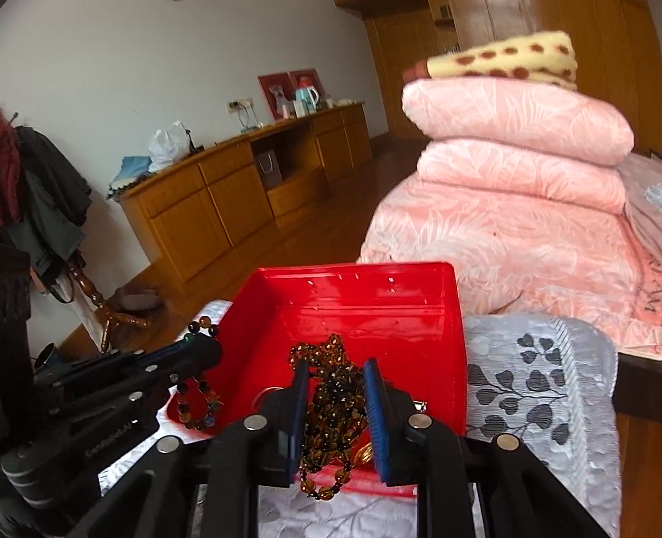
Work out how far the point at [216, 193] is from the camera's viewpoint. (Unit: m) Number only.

1.559

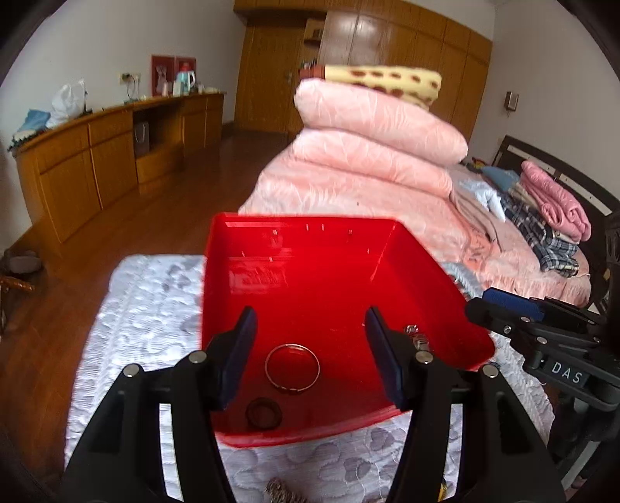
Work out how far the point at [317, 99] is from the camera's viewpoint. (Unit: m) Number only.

0.670

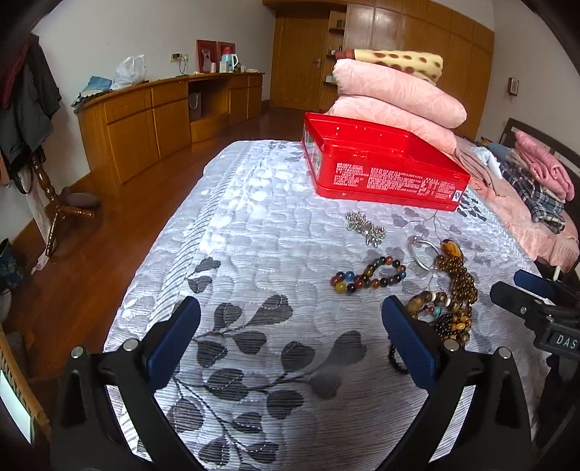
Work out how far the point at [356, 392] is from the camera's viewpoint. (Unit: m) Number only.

0.110

